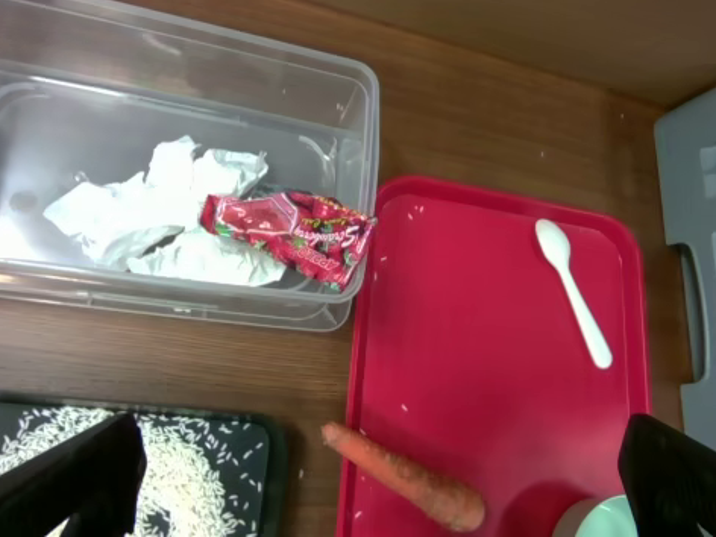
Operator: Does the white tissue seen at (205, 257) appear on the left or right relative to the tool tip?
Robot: Should be left.
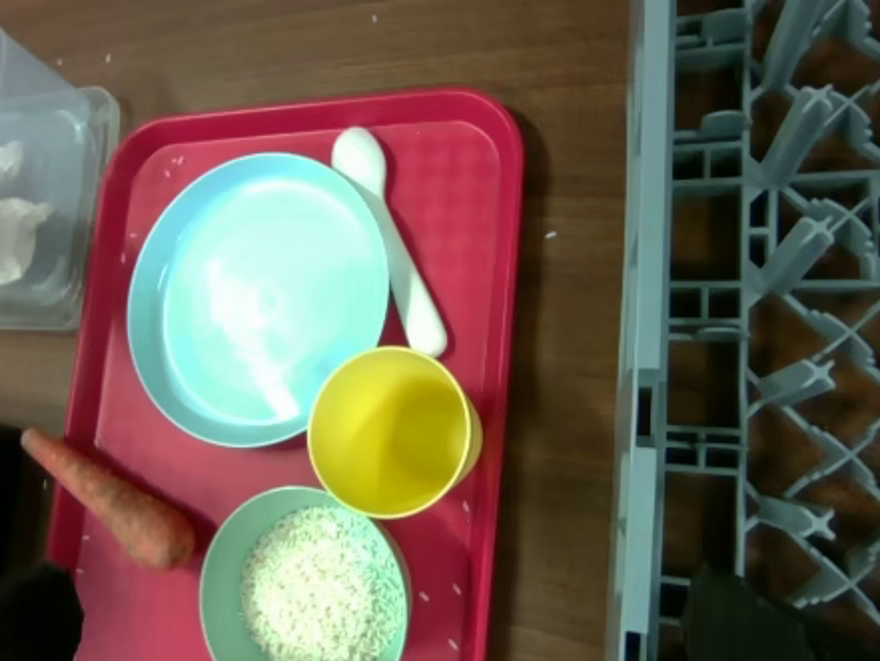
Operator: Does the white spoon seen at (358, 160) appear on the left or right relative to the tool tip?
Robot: Should be left.
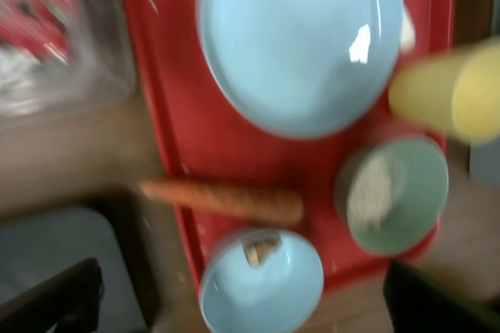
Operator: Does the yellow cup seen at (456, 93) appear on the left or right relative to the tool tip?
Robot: Should be right.
